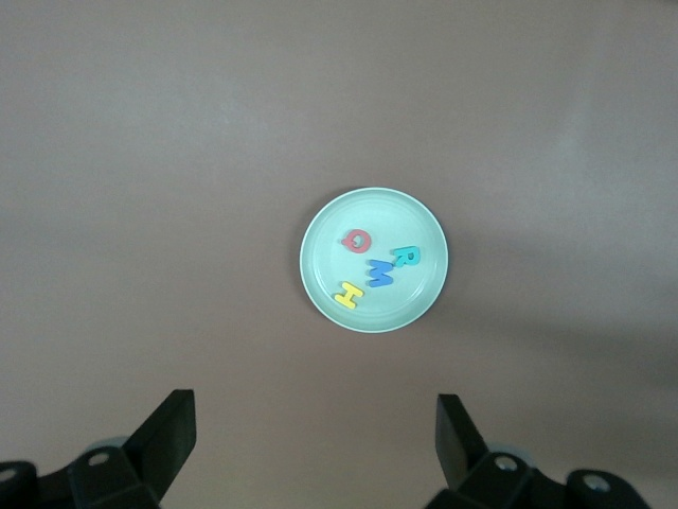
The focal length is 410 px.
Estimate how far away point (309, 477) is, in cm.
64.6
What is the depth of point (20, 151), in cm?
54.4
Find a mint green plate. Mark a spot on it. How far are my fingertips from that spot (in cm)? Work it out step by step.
Where the fingertips would meet: pixel (316, 414), depth ≈ 16.4 cm
Mint green plate: pixel (394, 222), depth ≈ 56.6 cm
Ahead = object depth - fingertip depth = 56.6 - 16.4 = 40.2 cm
Right of the fingertips ≈ 8.2 cm
Down from the fingertips ≈ -11.3 cm
Distance = sqrt(ahead^2 + right^2 + down^2) = sqrt(40.2^2 + 8.2^2 + (-11.3)^2) = 42.6 cm
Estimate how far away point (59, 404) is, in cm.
61.6
